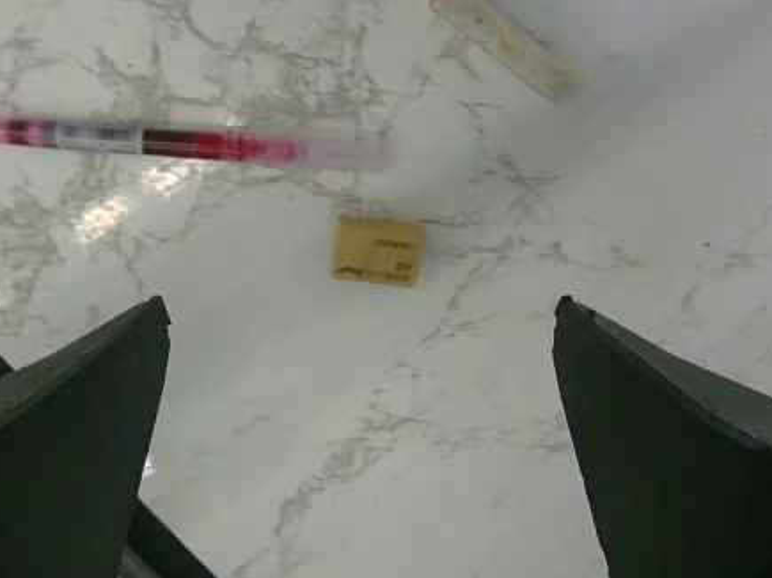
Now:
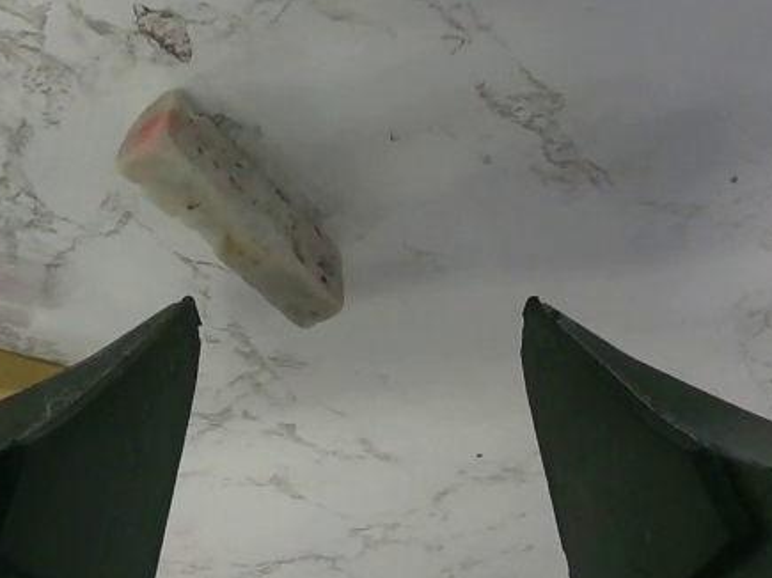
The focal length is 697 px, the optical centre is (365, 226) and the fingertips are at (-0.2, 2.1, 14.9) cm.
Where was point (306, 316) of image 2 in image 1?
[558, 91]
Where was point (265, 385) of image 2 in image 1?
[532, 207]
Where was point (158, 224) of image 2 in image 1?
[446, 77]
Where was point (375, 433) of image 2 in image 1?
[623, 239]
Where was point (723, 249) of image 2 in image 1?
out of view
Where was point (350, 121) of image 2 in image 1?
out of view
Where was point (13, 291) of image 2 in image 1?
[360, 160]
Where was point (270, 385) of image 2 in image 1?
[536, 206]
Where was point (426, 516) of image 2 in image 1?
[683, 325]
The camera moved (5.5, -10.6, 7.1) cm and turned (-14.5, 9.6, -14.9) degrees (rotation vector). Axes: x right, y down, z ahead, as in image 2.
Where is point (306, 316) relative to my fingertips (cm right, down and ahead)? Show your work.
Same point in image 1: (558, 91)
Lens distortion: small
With the camera's turn undone = (558, 91) rotated by (14.5, -9.6, 14.9) degrees = (500, -52)
Disparity in y = -52 - 316 = -368 px
Pixels from centre = -52 - 226 = -278 px
Depth = (focal length × move down - pixels from centre × move ahead) / disparity = (697 × (-10.6) - (-278) × 7.1) / (-368) = (-7388.2 - (-1973.8)) / (-368) = -5414.4 / (-368) = 14.7 cm
Right of the camera = (x - centre x) × depth / focal length = (306 - 365) × 14.7 / 697 = -1.2 cm
Down from the camera = (y - centre y) × depth / focal length = (316 - 226) × 14.7 / 697 = 1.9 cm
From the fingertips = (right, down, depth) - fingertips = (-1.2, 1.9, 14.7) - (-0.2, 2.1, 14.9) = (-1.0, -0.2, -0.2) cm
Between the fingers? yes
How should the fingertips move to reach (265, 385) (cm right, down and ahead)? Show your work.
Same point in image 1: (532, 207)
Lens distortion: small
With the camera's turn undone = (532, 207) rotated by (14.5, -9.6, 14.9) degrees = (439, 60)
Disparity in y = 60 - 385 = -325 px
Pixels from centre = 60 - 226 = -166 px
Depth = (focal length × move down - pixels from centre × move ahead) / disparity = (697 × (-10.6) - (-166) × 7.1) / (-325) = (-7388.2 - (-1178.6)) / (-325) = -6209.6 / (-325) = 19.1 cm
Right of the camera = (x - centre x) × depth / focal length = (265 - 365) × 19.1 / 697 = -2.7 cm
Down from the camera = (y - centre y) × depth / focal length = (385 - 226) × 19.1 / 697 = 4.4 cm
From the fingertips = (right, down, depth) - fingertips = (-2.7, 4.4, 19.1) - (-0.2, 2.1, 14.9) = (-2.5, 2.3, 4.2) cm
Between the fingers? no
